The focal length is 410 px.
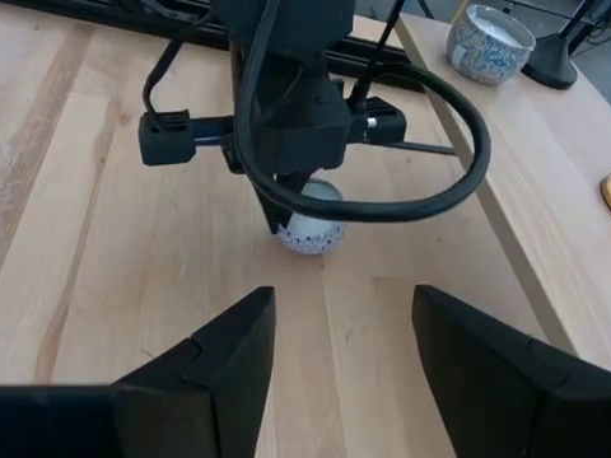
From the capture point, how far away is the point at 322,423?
0.280m

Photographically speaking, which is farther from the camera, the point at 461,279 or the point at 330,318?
the point at 461,279

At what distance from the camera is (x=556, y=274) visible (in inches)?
8.52

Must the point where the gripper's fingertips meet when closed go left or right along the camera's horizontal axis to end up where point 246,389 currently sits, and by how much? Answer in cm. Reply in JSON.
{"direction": "left", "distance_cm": 2.1}

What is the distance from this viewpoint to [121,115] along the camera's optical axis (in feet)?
1.285

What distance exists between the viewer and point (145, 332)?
0.280 metres

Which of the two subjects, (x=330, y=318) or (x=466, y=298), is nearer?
(x=330, y=318)

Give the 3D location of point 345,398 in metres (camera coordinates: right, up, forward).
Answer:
(0.029, -0.122, 0.294)

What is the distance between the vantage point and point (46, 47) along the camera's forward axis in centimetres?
41.7

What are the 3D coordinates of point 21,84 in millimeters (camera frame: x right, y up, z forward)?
(-264, 134, 378)

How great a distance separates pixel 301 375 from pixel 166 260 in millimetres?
134

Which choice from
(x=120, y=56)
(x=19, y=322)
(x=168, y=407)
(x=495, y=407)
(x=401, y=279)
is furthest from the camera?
(x=120, y=56)

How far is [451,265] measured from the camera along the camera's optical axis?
403 mm

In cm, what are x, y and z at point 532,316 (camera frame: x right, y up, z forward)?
(21.9, -8.4, 39.4)

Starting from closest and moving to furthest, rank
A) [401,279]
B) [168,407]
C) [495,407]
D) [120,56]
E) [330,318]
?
[168,407]
[495,407]
[330,318]
[401,279]
[120,56]

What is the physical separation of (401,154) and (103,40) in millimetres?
359

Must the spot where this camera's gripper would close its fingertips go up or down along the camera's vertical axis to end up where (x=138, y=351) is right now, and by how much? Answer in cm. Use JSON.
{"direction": "down", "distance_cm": 6.3}

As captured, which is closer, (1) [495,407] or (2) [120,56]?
(1) [495,407]

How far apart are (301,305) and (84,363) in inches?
6.13

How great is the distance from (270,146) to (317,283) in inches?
6.22

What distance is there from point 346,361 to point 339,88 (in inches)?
7.74

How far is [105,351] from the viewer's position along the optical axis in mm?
266

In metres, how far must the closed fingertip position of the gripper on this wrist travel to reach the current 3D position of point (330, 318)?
0.227

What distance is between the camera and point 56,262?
0.290m

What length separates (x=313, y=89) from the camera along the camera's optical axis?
0.223 metres

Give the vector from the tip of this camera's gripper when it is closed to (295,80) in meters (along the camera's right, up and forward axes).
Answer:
(-0.015, 0.098, 0.109)

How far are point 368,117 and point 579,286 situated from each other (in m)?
0.161
